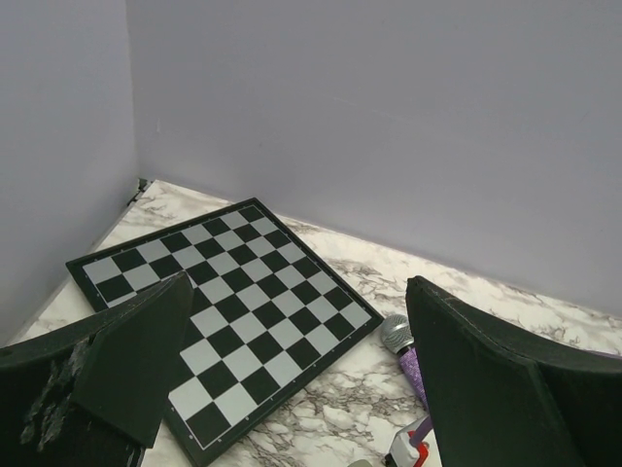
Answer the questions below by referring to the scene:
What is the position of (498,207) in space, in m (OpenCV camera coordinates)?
(0.314, -0.052, 0.645)

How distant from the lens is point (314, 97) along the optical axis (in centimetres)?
57.4

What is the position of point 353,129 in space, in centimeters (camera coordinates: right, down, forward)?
(6.2, -17.0, 59.7)

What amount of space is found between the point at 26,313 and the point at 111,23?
1.293 ft

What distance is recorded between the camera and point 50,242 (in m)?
0.495

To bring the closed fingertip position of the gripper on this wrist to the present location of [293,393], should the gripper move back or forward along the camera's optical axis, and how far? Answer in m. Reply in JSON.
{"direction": "forward", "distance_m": 0.302}

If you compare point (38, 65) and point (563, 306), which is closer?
point (38, 65)

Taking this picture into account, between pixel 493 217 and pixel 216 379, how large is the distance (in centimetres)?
51.8

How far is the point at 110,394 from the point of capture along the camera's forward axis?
9.1 cm

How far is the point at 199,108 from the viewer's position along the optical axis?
2.005 feet

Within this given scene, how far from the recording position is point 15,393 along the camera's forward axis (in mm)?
62

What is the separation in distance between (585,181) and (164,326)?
0.679m

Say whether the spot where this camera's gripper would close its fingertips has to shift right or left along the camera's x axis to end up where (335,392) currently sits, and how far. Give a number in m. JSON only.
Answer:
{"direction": "right", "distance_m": 0.035}

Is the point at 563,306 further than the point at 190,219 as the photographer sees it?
Yes

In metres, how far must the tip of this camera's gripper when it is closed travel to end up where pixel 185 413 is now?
0.330

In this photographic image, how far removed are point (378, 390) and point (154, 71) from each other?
57.1cm

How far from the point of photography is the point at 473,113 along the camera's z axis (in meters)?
0.555

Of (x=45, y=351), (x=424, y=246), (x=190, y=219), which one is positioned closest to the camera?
(x=45, y=351)

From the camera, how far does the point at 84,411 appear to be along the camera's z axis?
80mm

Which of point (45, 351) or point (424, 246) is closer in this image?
point (45, 351)

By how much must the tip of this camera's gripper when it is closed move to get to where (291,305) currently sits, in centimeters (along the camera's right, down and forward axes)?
(-2.6, 7.6, 39.3)

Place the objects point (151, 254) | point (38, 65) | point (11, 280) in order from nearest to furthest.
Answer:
1. point (38, 65)
2. point (11, 280)
3. point (151, 254)

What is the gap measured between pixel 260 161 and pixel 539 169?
0.451m

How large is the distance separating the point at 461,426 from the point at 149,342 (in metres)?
0.089

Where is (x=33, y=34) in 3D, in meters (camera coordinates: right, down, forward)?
(-0.285, -0.207, 0.383)

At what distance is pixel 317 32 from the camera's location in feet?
1.697

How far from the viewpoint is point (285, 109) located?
1.945 feet
